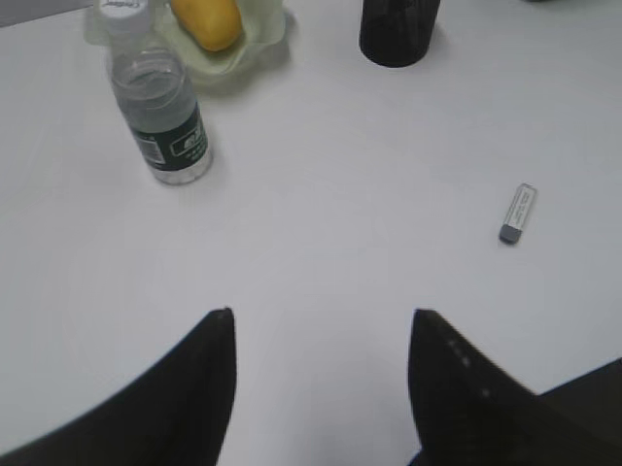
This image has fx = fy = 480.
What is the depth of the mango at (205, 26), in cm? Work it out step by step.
Real size ~ 6.6 cm
Edges: (181, 26), (241, 26)
Apparent size = 241 - 181 = 60 px
Depth = focal length * real size / apparent size = 480 * 6.6 / 60 = 52.8 cm
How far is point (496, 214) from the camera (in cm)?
42.4
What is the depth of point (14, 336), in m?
0.370
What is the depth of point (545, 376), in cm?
35.7
